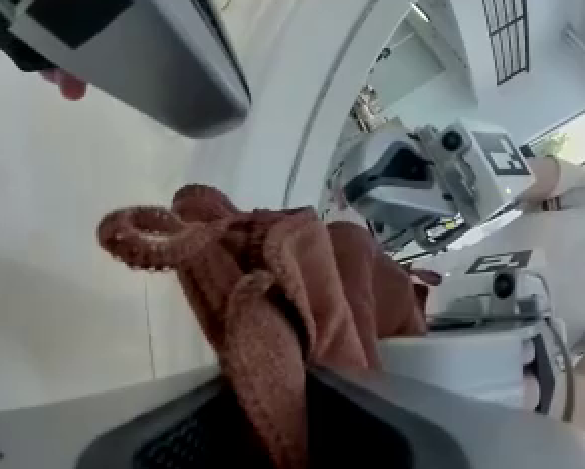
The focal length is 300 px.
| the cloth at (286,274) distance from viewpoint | 9.6 cm. |
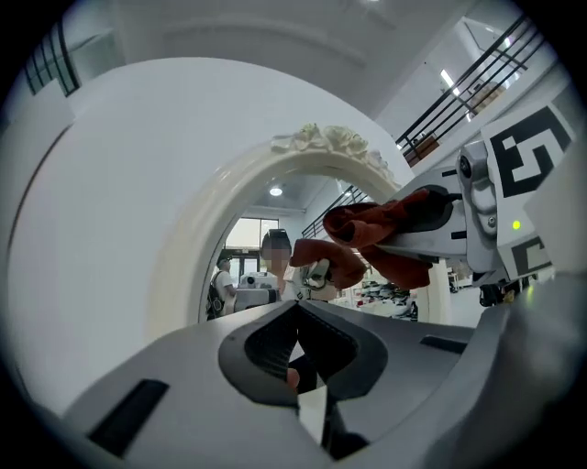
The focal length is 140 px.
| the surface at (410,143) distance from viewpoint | 192.1 cm. |
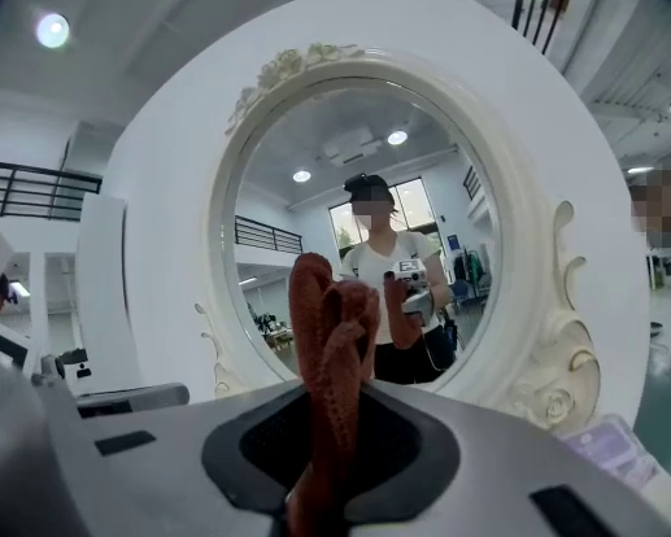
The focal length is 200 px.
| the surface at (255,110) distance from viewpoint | 31.4 cm. |
